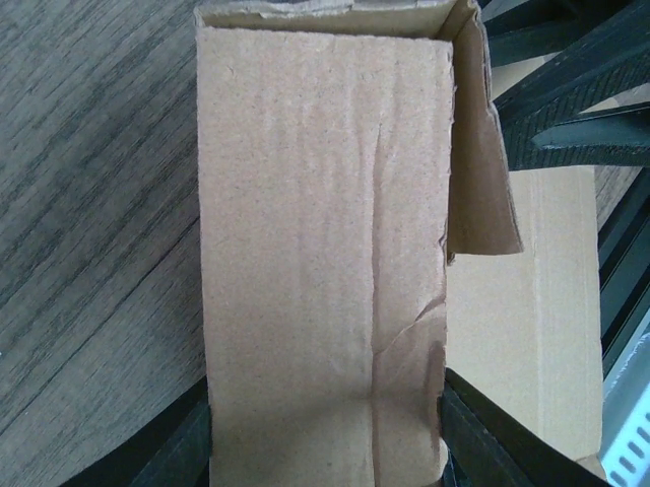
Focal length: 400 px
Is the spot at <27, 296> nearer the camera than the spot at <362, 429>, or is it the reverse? the spot at <362, 429>
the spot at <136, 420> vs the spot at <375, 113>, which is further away the spot at <136, 420>
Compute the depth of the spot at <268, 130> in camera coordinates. ~2.9 inches
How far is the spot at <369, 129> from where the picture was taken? ~3.0 inches
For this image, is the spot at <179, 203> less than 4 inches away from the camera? no
